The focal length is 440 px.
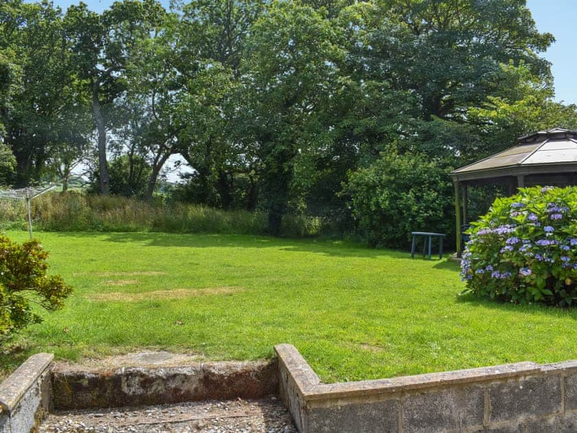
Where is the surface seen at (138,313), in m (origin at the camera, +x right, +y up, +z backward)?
(-1.54, -0.99, -4.54)

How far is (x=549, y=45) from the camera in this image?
730 inches

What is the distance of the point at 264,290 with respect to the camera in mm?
5910

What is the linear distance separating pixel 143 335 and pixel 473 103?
17.6 metres

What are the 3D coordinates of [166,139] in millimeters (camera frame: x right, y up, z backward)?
(-6441, 4046, -23422)

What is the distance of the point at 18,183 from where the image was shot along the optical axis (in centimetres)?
2447

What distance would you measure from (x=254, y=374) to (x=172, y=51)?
67.8ft

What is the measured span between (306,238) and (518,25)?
39.8 ft

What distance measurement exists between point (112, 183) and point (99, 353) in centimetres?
2470

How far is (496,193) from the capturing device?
14.3 m

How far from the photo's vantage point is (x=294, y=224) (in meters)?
18.8

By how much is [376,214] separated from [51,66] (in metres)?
20.6

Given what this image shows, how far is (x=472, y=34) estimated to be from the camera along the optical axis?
18141 millimetres

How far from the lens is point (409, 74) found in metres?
18.2

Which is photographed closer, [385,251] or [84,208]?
[385,251]

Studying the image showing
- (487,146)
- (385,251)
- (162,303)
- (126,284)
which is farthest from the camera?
(487,146)

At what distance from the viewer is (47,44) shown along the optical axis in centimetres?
2461

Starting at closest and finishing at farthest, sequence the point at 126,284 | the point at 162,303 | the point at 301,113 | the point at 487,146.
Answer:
the point at 162,303 < the point at 126,284 < the point at 487,146 < the point at 301,113

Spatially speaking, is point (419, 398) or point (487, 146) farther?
point (487, 146)

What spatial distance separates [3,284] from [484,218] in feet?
17.1

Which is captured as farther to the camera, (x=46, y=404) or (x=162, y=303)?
(x=162, y=303)

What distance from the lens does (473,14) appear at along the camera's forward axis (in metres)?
18.2

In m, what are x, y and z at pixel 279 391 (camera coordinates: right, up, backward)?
(-0.07, -1.27, -3.22)
